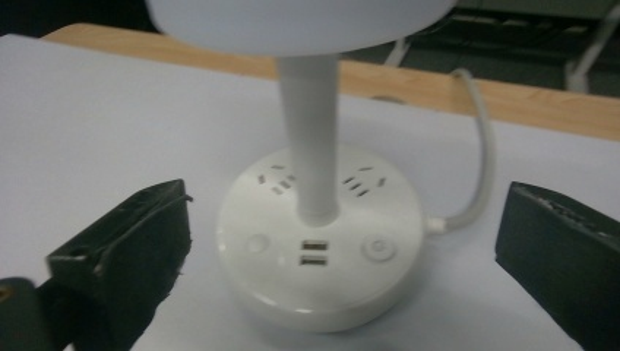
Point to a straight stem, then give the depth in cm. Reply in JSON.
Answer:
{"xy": [310, 138], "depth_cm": 13.1}

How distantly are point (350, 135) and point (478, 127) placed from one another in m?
0.11

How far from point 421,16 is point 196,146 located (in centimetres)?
23.0

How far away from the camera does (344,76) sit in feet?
1.21

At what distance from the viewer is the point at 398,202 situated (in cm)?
18.1

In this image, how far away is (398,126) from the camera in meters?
0.27

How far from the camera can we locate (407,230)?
168 mm

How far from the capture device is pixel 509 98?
12.74 inches

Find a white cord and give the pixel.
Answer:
(487, 148)

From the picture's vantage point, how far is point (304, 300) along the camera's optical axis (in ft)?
0.48

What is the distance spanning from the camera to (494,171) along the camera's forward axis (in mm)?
231

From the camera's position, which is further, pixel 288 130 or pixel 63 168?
pixel 63 168

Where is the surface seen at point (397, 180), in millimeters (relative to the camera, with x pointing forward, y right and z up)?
(193, 53, -3)

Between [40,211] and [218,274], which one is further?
[40,211]

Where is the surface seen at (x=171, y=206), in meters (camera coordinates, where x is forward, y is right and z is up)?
(0.078, -0.034, -0.008)

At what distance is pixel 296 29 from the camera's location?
0.220ft

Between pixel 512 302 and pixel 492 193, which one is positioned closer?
pixel 512 302

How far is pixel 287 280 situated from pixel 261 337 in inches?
1.46

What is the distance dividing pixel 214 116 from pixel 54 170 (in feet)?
0.45
